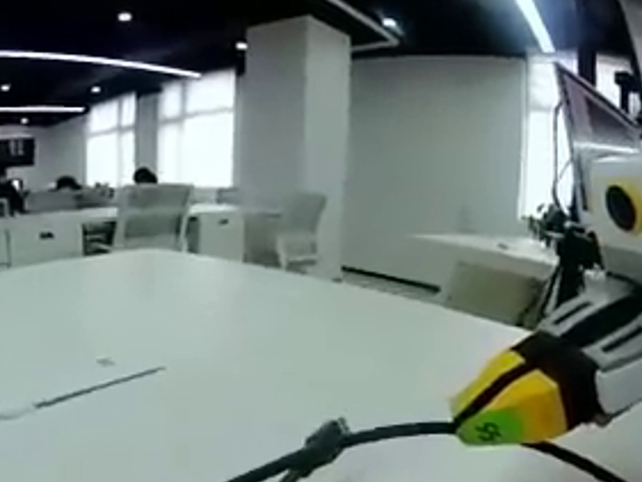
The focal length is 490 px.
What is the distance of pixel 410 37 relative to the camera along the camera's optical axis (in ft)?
15.86

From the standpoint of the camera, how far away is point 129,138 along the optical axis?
6009 mm

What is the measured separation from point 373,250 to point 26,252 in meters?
3.98

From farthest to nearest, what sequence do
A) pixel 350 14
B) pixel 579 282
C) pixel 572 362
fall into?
pixel 350 14, pixel 579 282, pixel 572 362

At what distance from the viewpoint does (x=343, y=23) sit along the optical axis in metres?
4.63

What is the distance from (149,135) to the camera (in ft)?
20.16

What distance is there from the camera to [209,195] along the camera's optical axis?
529.5 centimetres

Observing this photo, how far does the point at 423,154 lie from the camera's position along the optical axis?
201.70 inches

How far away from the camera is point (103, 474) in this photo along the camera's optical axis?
21.5 cm

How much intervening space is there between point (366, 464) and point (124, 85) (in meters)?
6.96

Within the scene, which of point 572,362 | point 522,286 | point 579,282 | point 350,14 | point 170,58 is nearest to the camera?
point 572,362

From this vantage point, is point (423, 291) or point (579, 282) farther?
point (423, 291)

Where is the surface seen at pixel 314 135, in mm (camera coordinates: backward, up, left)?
(-4473, 989, 35)

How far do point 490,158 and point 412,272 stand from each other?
4.919 ft

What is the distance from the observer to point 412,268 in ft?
16.96

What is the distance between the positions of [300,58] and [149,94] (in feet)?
9.27

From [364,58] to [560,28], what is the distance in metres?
2.44

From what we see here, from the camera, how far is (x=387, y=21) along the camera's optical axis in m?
4.50

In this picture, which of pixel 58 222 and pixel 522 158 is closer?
pixel 58 222

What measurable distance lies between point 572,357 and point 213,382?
262 mm

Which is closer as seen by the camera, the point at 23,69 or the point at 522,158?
the point at 522,158

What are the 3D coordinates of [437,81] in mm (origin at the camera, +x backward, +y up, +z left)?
(-5008, 1791, -1302)

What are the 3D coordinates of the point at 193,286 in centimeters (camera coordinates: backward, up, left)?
(-69.8, -6.6, 18.9)
